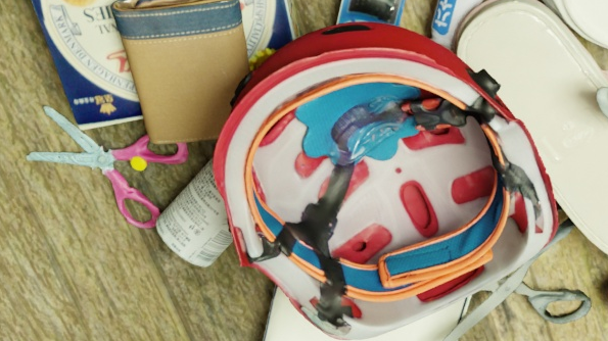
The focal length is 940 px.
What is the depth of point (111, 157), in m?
0.757
